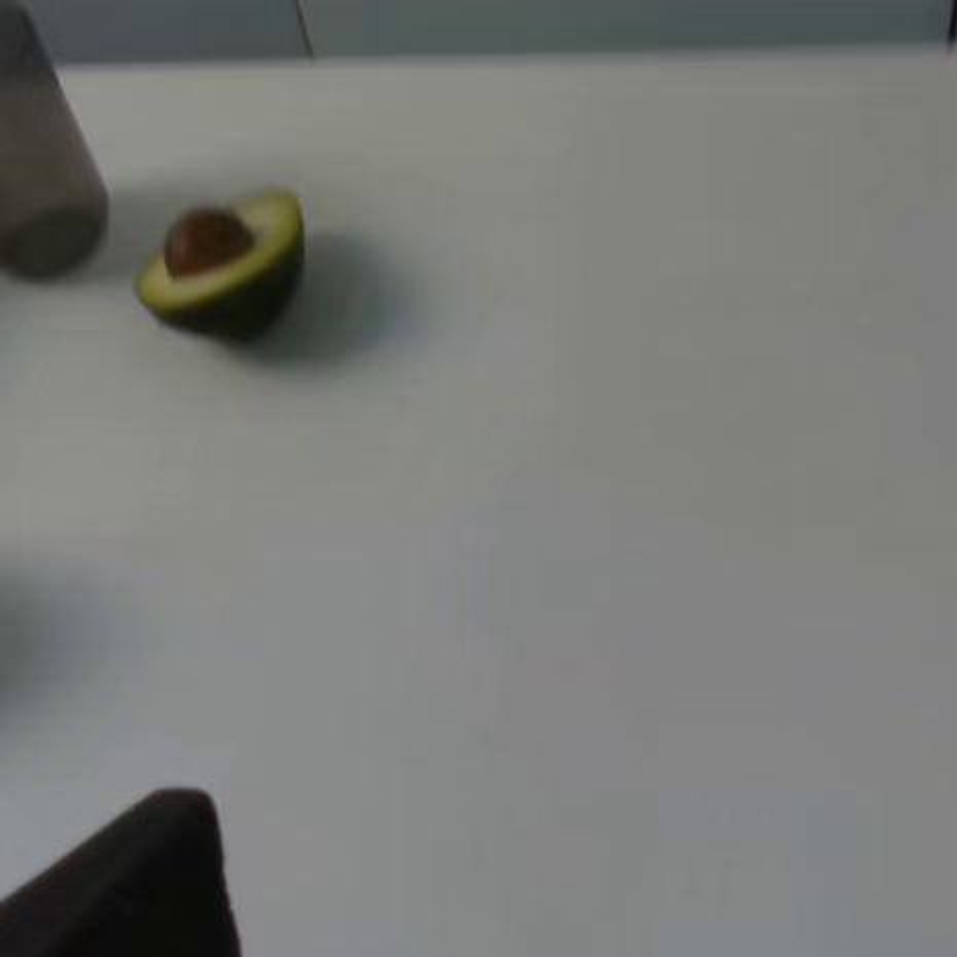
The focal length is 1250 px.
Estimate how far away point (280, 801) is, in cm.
37.5
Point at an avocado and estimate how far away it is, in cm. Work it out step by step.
Location: (221, 260)
Endpoints: (186, 330), (278, 191)
Span in the image = sqrt((278 - 186)^2 + (330 - 191)^2) = 167 px
Real span: about 6.5 cm
Depth = focal length * real span / span in the image = 1250 * 6.5 / 167 = 48.7 cm
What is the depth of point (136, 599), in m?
0.421
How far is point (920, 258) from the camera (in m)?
0.501
